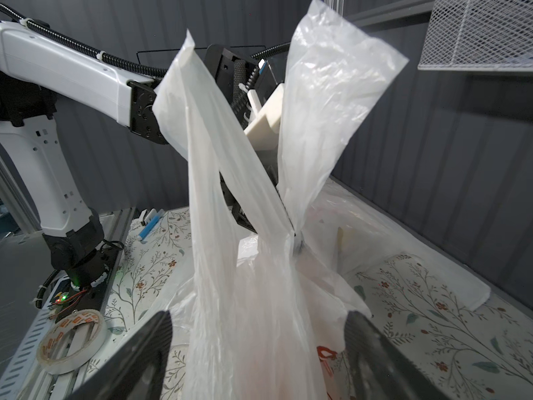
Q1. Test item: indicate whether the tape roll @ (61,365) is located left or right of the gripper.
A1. It's left for the tape roll @ (61,365).

